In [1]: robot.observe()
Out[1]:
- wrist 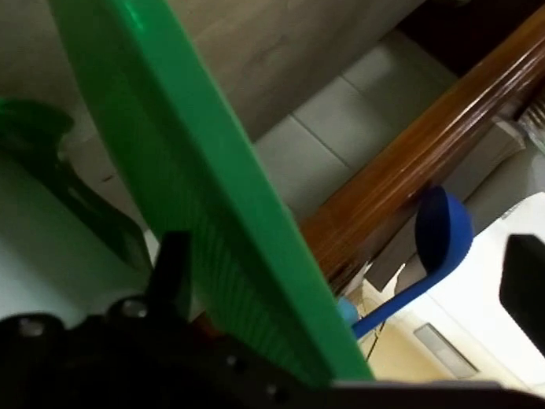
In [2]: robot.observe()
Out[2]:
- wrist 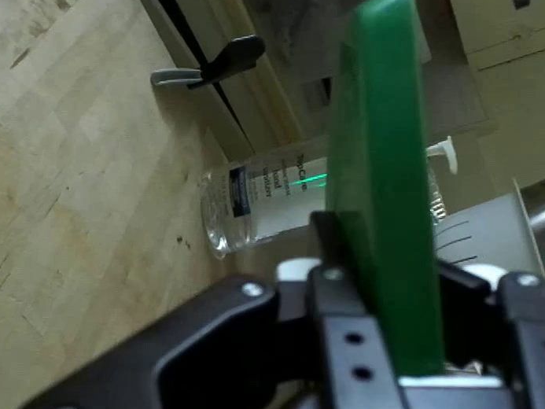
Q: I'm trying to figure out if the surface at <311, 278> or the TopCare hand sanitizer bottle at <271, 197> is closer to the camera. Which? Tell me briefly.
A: The surface at <311, 278> is closer.
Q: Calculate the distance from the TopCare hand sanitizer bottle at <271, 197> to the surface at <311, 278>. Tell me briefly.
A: Best guess: 470 mm.
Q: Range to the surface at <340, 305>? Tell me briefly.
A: Maybe 117 mm.
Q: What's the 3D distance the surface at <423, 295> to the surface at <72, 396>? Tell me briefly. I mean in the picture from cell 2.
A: Roughly 67 mm.
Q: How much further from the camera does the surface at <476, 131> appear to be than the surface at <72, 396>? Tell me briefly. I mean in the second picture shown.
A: Around 1018 mm, I think.
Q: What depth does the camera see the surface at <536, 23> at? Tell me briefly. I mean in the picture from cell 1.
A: The camera is 490 mm from the surface at <536, 23>.
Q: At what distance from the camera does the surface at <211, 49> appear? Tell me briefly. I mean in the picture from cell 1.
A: Close to 384 mm.
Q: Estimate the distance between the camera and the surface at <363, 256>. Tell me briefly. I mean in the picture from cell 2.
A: Depth: 128 mm.
